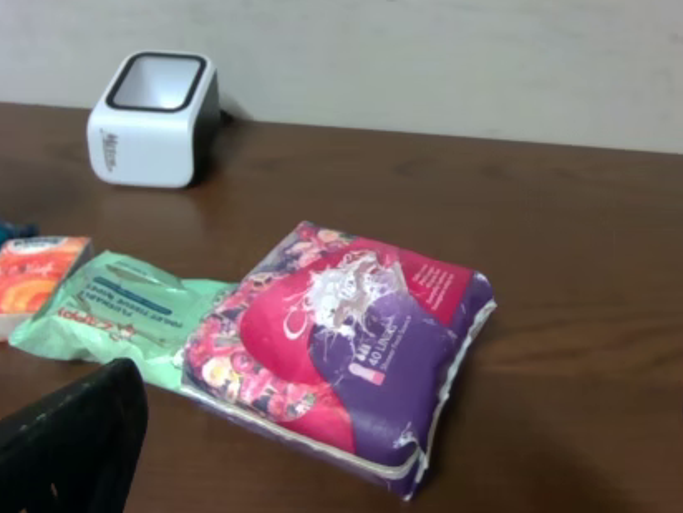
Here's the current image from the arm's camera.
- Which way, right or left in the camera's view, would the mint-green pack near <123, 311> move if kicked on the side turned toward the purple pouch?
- left
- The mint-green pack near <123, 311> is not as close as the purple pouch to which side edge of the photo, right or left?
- right
